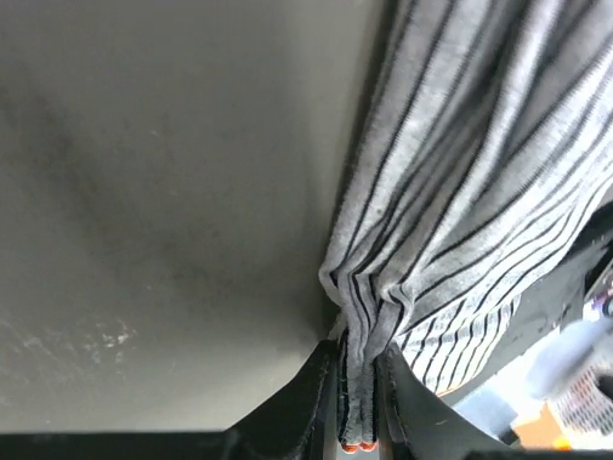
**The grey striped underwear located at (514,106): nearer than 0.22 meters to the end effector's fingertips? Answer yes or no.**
yes

